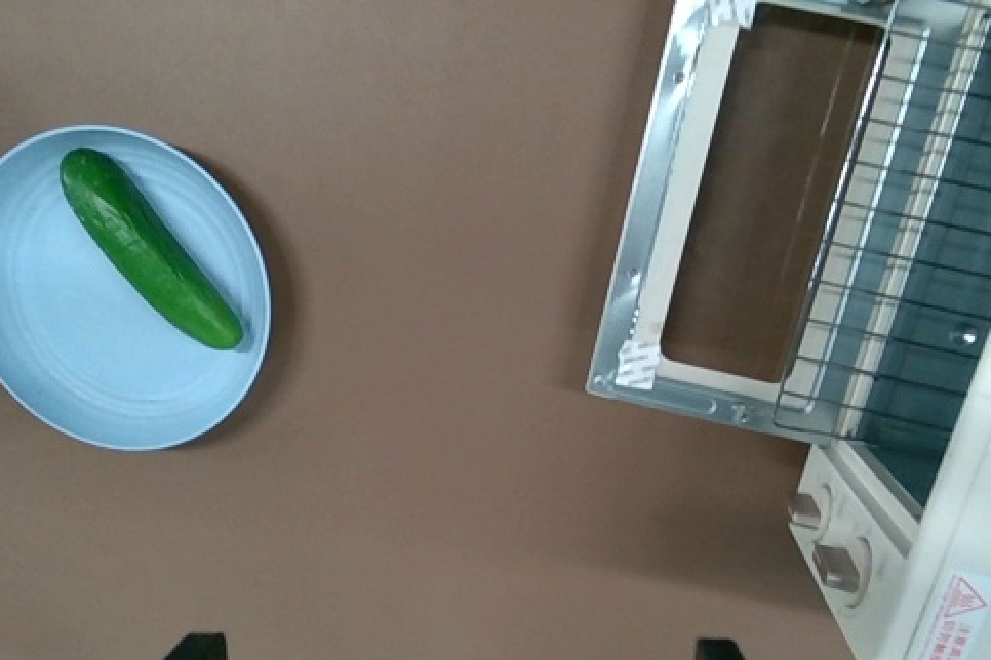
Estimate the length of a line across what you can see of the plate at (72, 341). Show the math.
Real size ≈ 22.5 cm
Edges: (26, 142), (200, 432)
Apparent size = √((200 − 26)² + (432 − 142)²) = 338 px
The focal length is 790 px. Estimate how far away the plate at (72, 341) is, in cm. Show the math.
Distance from the camera = focal length × real size / apparent size = 790 × 22.5 / 338 = 52.6 cm
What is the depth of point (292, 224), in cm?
54.9
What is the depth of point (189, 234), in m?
0.548
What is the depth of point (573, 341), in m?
0.558
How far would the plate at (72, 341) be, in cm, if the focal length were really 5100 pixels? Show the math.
Distance from the camera = focal length × real size / apparent size = 5100 × 22.5 / 338 = 339.5 cm
